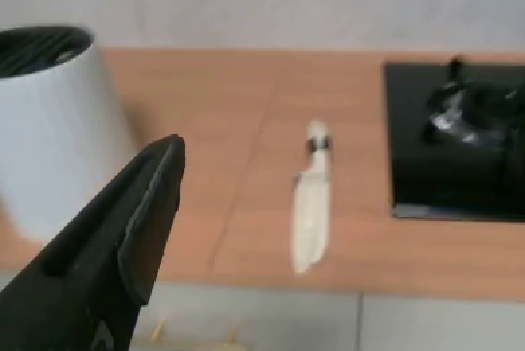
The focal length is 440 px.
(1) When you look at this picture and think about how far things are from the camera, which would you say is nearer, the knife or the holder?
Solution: holder
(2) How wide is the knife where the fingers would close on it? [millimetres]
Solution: 43
